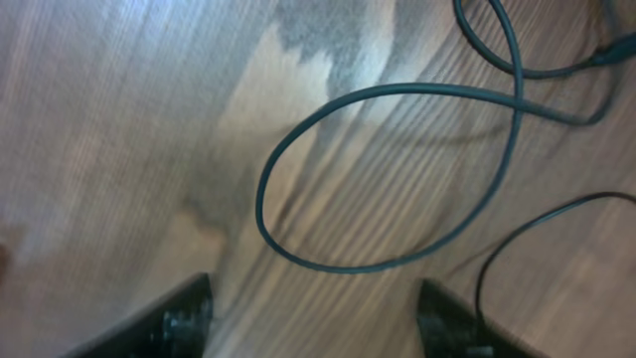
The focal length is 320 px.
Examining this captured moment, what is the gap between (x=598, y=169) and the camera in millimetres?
233

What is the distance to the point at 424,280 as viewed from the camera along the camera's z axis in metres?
0.228

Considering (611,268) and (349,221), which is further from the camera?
(611,268)

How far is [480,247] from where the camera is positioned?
0.763ft

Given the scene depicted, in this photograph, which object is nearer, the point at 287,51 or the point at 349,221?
the point at 287,51

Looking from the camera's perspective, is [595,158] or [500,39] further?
[595,158]

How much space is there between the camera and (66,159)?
0.192 meters

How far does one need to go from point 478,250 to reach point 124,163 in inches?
9.67

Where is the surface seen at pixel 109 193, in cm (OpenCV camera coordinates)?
(-12.9, 0.8, 19.8)

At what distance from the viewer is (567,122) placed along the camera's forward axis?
8.83 inches

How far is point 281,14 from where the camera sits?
192mm

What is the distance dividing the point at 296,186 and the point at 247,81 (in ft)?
0.236

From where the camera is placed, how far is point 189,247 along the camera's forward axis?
20.9 centimetres

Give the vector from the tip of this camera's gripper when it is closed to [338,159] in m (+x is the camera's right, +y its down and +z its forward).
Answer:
(0.014, -0.047, 0.115)

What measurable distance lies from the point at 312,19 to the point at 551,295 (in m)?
0.267

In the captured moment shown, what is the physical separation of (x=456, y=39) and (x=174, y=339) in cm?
22.1

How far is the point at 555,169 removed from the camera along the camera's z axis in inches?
9.02

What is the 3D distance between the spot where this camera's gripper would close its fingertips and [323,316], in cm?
14.7

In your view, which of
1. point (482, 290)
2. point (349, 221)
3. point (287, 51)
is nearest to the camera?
point (287, 51)

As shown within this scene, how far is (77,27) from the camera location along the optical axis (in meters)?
0.181

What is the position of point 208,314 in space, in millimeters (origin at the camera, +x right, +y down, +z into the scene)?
(-34, 41, 97)

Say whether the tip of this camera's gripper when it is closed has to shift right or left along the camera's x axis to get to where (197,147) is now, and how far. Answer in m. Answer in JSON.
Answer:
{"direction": "left", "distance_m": 0.074}

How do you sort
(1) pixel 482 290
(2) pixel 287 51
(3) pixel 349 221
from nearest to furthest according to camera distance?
(2) pixel 287 51, (3) pixel 349 221, (1) pixel 482 290

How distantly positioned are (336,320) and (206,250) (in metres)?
0.104

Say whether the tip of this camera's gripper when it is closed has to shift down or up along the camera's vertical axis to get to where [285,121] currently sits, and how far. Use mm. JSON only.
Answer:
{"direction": "up", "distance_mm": 70}

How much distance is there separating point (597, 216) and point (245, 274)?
0.262 m

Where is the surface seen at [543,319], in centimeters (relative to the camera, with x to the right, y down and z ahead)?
(17.6, 10.9, 25.0)
